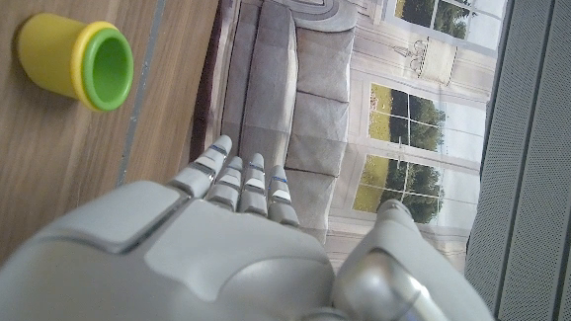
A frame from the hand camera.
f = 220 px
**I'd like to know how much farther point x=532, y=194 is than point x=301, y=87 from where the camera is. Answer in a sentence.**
My estimate is 40.8 centimeters.

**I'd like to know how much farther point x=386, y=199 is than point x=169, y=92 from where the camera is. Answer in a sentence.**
My estimate is 22.6 centimeters.

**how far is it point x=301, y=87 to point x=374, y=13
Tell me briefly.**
About 30.3 centimeters.

